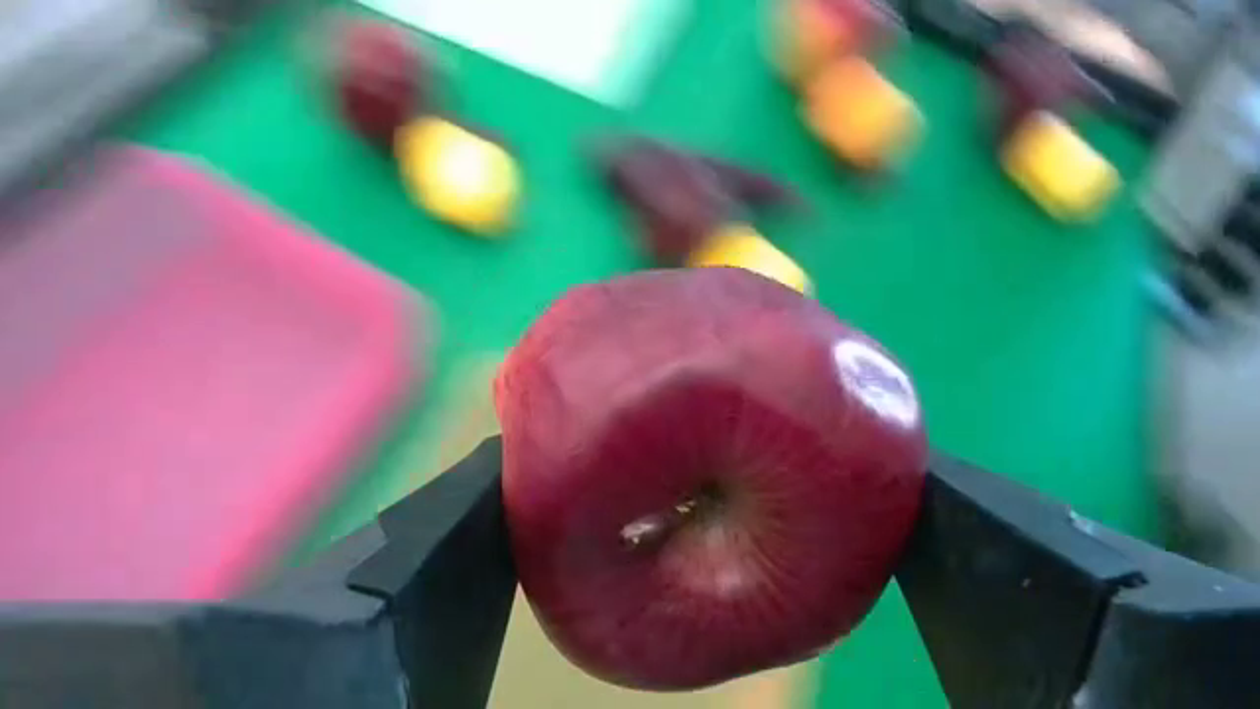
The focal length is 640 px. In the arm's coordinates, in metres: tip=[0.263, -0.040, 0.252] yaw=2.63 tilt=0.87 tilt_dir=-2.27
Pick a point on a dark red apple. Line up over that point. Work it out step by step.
Dark red apple: pixel (709, 473)
Spot straight below the gripper: (694, 472)
Offset right in the image ≈ -0.008 m (measured in the arm's xy plane; from this camera angle, the point appears right of the landing spot)
Offset up in the image ≈ -0.011 m
Image right, in the arm's axes = (cos(yaw), sin(yaw)) = (cos(2.63), sin(2.63)) = (-0.872, 0.490)
Image up, in the arm's axes = (-sin(yaw), cos(yaw)) = (-0.490, -0.872)
Move = offset right · image right + offset up · image up = -0.008 · (-0.872, 0.490) + (-0.011) · (-0.490, -0.872) = (0.012, 0.006) m
Goal = tip + move = (0.263, -0.040) + (0.012, 0.006) = (0.275, -0.034) m
Distance to move = √(0.012² + 0.006²) = 0.013 m
Lined up already (within 0.02 m)? 0.013 < 0.02, so yes
